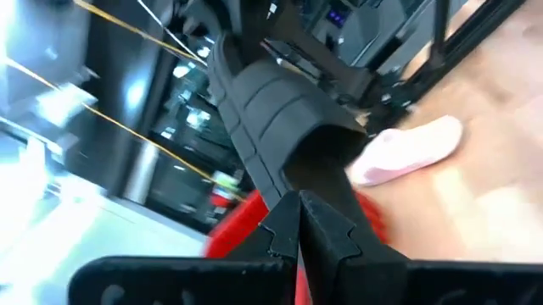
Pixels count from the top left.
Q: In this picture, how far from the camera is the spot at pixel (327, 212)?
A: 0.3 ft.
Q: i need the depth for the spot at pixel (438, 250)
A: 1.3 ft.
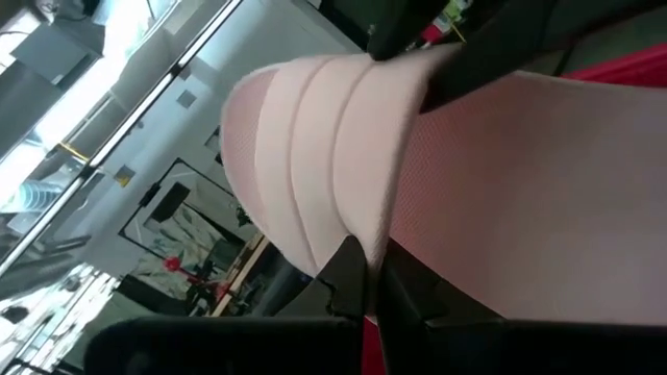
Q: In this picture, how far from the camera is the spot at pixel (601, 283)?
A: 0.6 ft.
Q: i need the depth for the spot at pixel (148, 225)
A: 11.1 ft.
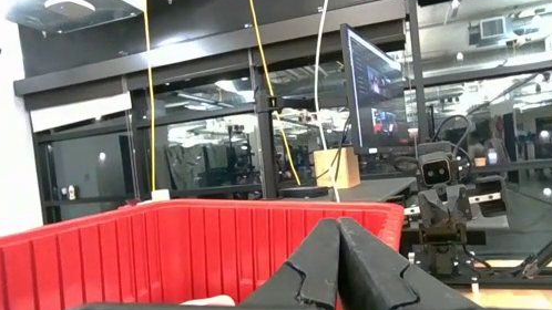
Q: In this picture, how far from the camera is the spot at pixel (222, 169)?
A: 13.4 ft.
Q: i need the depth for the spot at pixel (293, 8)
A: 9.9 ft.
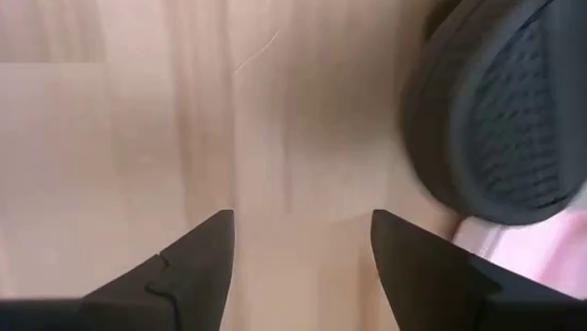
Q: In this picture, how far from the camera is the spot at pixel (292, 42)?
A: 0.5 ft.
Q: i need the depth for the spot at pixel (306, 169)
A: 0.6 ft.
